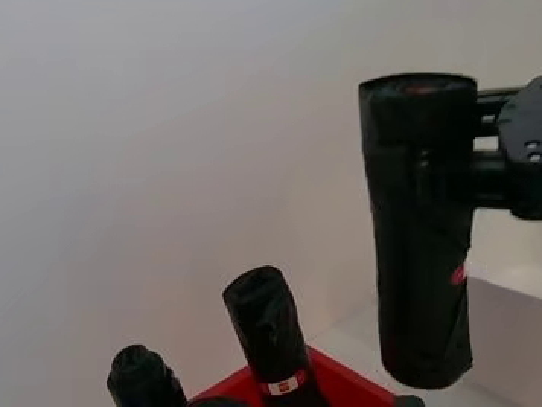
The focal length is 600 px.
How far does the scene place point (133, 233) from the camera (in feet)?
1.673

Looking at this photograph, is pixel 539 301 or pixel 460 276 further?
pixel 539 301

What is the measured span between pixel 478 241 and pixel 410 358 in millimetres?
343

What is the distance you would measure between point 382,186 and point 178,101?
0.966ft

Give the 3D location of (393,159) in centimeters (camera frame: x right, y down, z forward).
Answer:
(5.1, -1.8, 25.6)

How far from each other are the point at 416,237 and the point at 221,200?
11.98 inches

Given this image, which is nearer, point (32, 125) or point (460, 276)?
point (460, 276)

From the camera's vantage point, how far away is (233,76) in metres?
0.541

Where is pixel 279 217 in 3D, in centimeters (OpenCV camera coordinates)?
(0.8, 1.4, 58.7)

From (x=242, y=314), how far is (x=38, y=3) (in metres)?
0.279

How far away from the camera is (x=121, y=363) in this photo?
0.354 m

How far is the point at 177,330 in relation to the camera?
0.544 metres

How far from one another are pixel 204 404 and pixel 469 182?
0.159 meters

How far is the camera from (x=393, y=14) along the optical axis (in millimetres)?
622

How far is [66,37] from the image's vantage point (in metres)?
0.463

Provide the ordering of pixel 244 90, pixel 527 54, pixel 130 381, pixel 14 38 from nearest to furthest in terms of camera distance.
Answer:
pixel 130 381 → pixel 14 38 → pixel 244 90 → pixel 527 54

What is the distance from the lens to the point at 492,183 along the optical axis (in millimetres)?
239

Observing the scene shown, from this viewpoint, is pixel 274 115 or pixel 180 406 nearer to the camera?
pixel 180 406

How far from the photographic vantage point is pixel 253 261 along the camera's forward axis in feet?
1.897

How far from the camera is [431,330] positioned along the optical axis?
0.291 m

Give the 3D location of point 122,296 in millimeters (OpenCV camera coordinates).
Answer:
(-128, 80, 512)

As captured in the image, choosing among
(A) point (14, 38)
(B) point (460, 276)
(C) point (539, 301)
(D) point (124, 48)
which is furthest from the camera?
(D) point (124, 48)

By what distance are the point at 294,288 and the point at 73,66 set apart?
299mm
